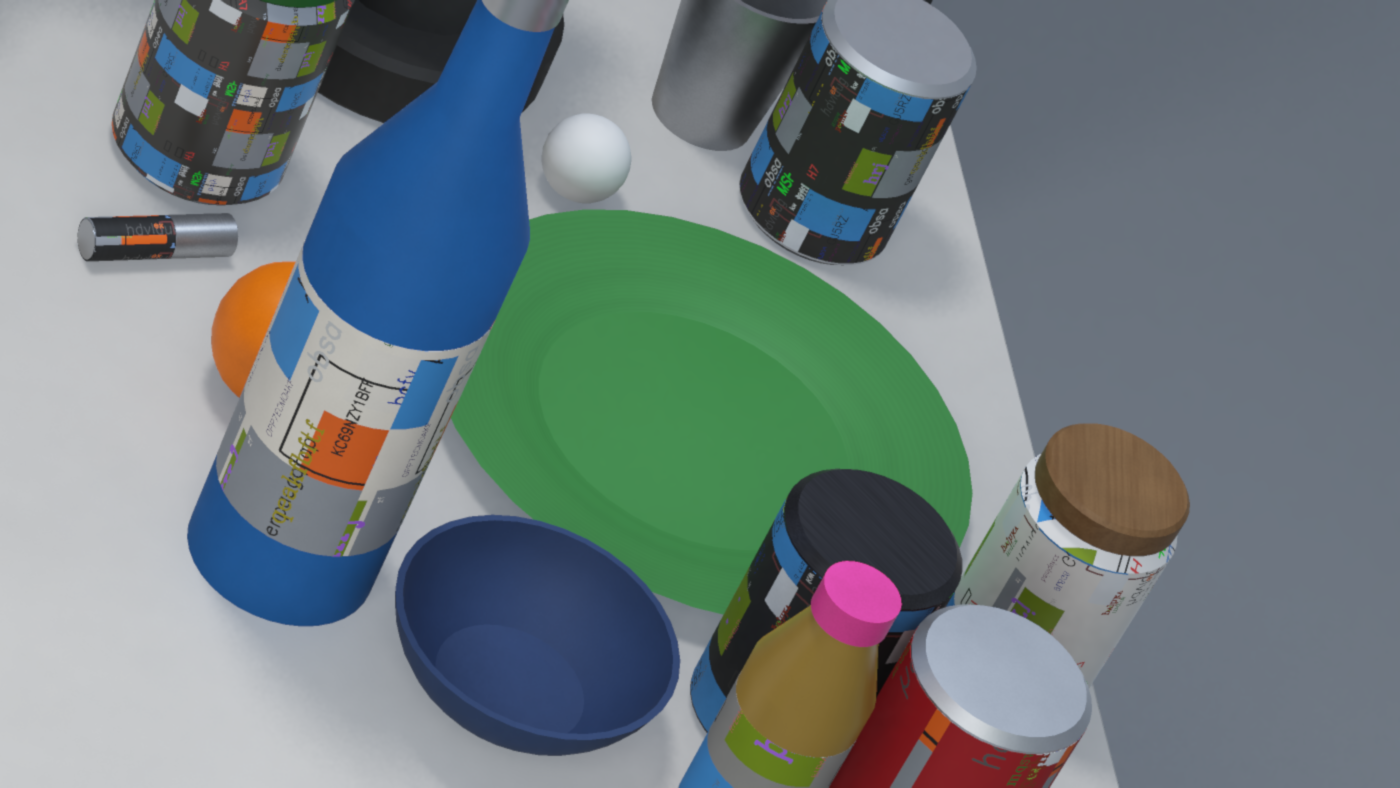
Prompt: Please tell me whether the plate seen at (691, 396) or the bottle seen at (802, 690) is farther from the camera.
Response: the plate

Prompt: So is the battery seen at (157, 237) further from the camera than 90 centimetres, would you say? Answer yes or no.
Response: yes

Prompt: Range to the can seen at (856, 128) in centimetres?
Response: 187 centimetres

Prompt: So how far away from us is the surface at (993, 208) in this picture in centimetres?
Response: 352 centimetres

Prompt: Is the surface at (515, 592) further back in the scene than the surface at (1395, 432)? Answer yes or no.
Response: no

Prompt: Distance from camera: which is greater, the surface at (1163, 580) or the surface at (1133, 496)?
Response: the surface at (1163, 580)

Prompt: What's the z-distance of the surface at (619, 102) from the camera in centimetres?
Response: 196 centimetres

